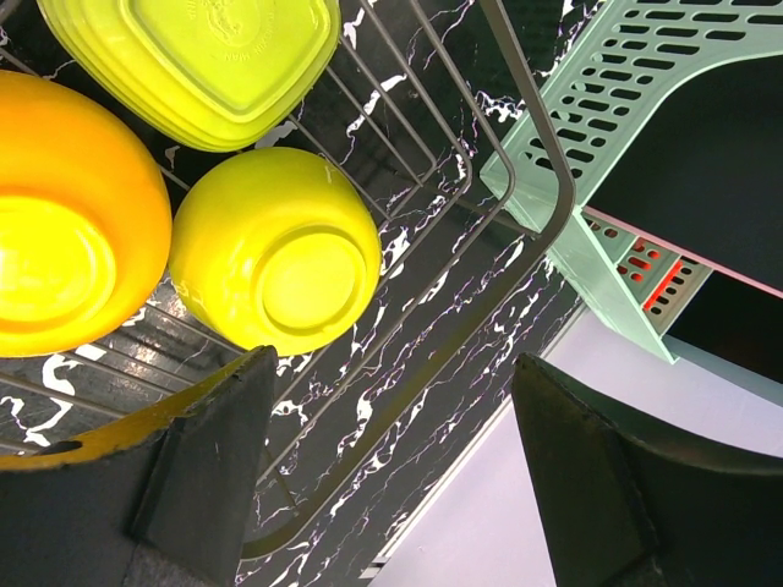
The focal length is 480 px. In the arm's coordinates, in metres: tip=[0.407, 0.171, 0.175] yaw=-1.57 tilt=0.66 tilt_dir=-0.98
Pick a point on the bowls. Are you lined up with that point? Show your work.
Bowls: at (275, 251)
Going straight down, the gripper lands at: (285, 259)
Error right in the picture ≈ -0.003 m
Error up in the picture ≈ 0.005 m
Picture right, in the arm's axes = (cos(yaw), sin(yaw)) = (cos(-1.57), sin(-1.57)) = (0.001, -1.000)
Picture up, in the arm's axes = (-sin(yaw), cos(yaw)) = (1.000, 0.001)
Move = error right · picture right + error up · picture up = -0.003 · (0.001, -1.000) + 0.005 · (1.000, 0.001) = (0.005, 0.003) m
New position = tip + move = (0.407, 0.171) + (0.005, 0.003) = (0.412, 0.174) m
Length of the move = √(0.005² + 0.003²) = 0.006 m
Lined up (within 0.02 m)? 0.006 < 0.02, so yes
